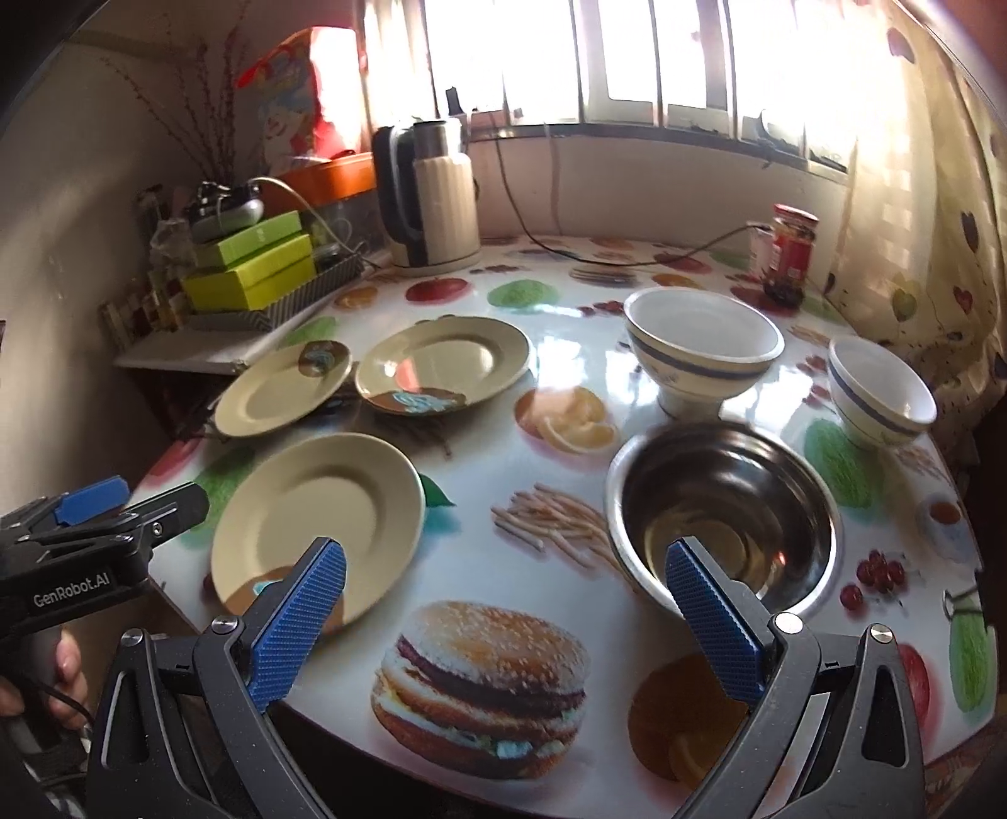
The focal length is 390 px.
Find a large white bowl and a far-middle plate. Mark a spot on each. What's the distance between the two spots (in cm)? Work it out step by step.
Large white bowl: at (705, 340), depth ≈ 25.5 cm
Far-middle plate: at (440, 365), depth ≈ 32.3 cm
Difference across the image ≈ 20.3 cm
Depth difference = 32.3 - 25.5 = 6.8 cm
Distance = sqrt(difference across the image^2 + depth difference^2) = sqrt(20.3^2 + 6.8^2) = 21.4 cm
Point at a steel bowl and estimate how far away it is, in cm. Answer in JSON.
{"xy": [724, 510], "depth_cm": 19.0}
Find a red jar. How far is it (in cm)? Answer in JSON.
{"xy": [790, 252], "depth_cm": 35.8}
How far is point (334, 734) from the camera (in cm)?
12.3
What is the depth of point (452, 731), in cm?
12.6
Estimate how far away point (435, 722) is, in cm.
12.9
